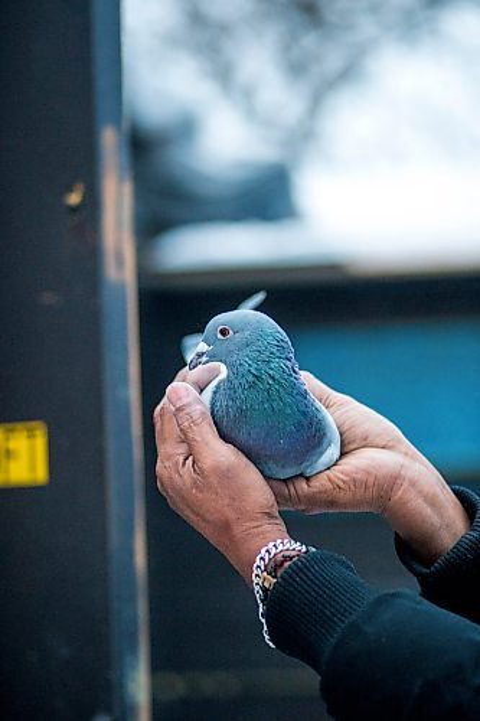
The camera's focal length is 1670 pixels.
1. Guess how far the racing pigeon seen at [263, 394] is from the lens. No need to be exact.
Somewhere near 116 cm.
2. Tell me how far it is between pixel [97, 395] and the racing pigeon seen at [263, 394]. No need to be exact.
56 cm or so.
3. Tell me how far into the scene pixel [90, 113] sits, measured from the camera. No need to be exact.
The camera is 168 cm from pixel [90, 113].
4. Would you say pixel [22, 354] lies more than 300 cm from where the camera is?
Nope.
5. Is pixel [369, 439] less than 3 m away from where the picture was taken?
Yep.
